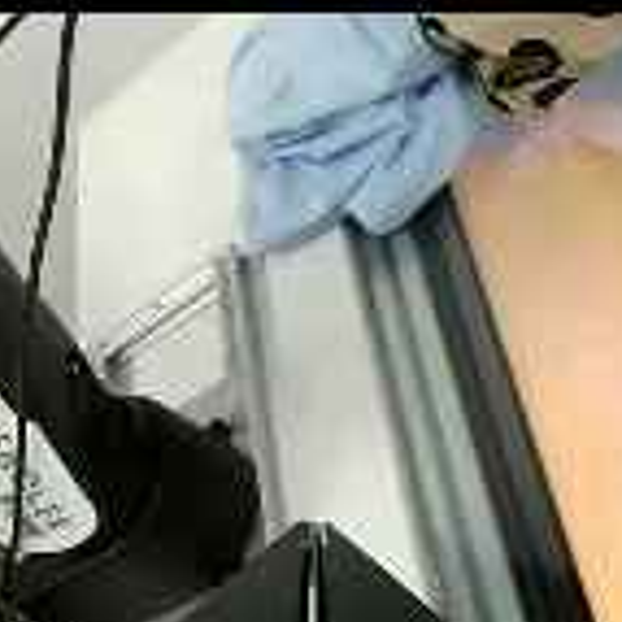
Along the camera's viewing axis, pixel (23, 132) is 1.166 m out.
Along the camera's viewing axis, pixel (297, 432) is 0.591 m out.
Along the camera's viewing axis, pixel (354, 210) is 0.646 m out.
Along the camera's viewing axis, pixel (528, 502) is 0.464 m out.
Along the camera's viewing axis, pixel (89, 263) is 0.892 m out.
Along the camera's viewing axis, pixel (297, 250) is 0.688 m out.
